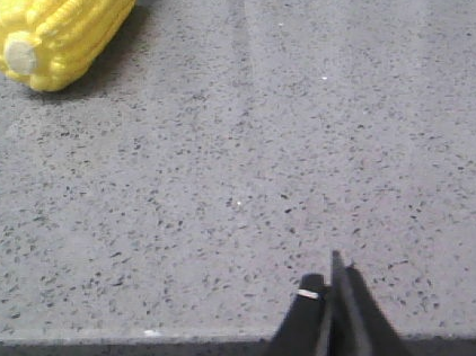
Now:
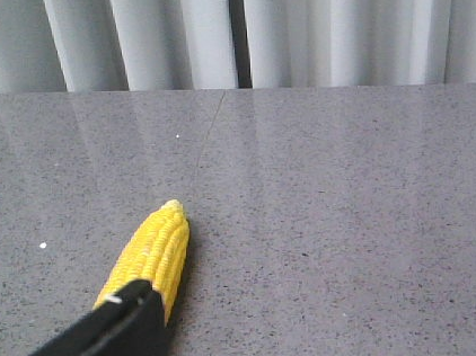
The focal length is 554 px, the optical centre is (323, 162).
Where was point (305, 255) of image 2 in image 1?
[288, 5]
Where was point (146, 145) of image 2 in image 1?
out of view
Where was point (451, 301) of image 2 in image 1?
[468, 34]
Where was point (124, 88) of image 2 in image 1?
out of view
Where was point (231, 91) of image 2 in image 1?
out of view
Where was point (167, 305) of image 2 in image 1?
[108, 17]
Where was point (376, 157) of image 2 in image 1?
out of view
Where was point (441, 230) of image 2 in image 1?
out of view
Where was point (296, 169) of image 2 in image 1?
out of view
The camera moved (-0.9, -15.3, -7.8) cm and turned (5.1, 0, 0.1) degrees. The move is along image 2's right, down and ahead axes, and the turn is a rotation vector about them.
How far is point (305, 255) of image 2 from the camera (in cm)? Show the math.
In image 1: (288, 5)
Lens distortion: small
With the camera's turn undone = (288, 5) rotated by (-5.1, 0, -0.1) degrees = (289, 57)
Parallax in y = 57 - 255 = -198 px
Pixels from centre = 57 - 162 = -105 px
Depth = (focal length · move down - pixels from centre · move ahead) / parallax = (554 · (-15.3) - (-105) · (-7.8)) / (-198) = (-8476.2 - 819) / (-198) = -9295.2 / (-198) = 46.9 cm
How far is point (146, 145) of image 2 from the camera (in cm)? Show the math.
In image 1: out of view, so can't triangulate
Depth ≈ 64.4 cm
